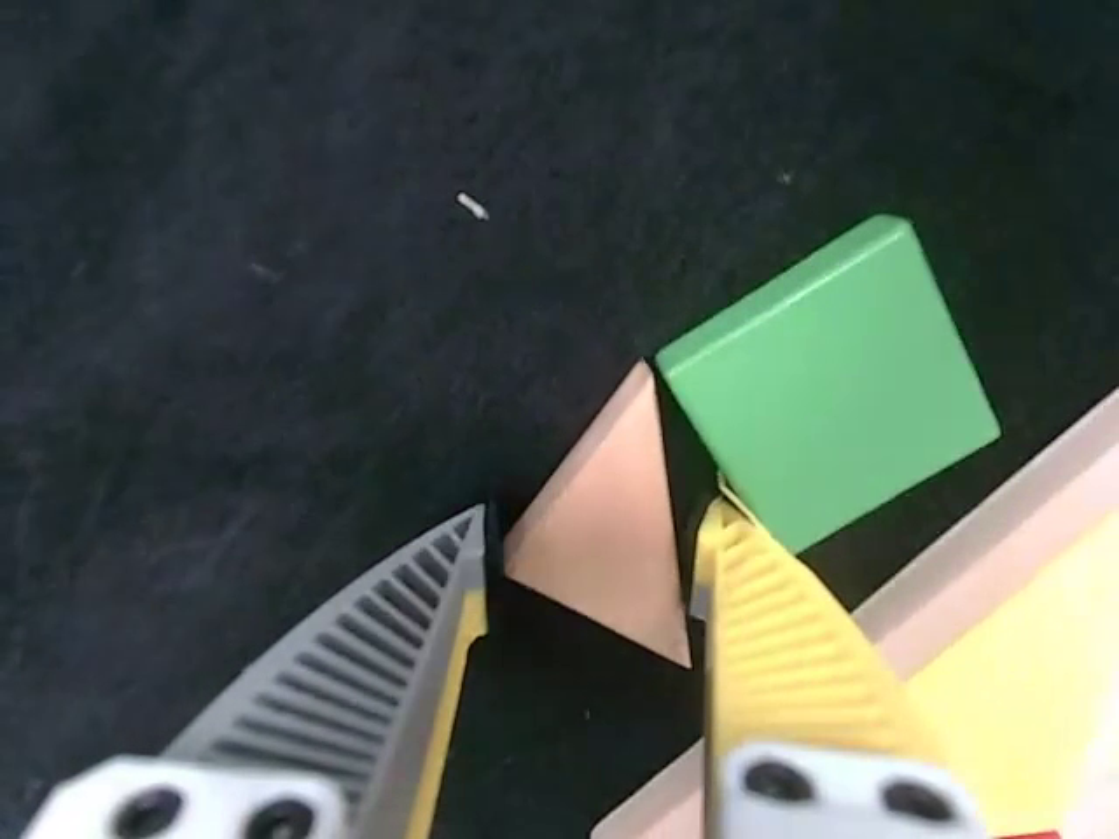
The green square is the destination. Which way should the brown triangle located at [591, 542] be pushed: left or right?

right

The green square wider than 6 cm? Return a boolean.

false

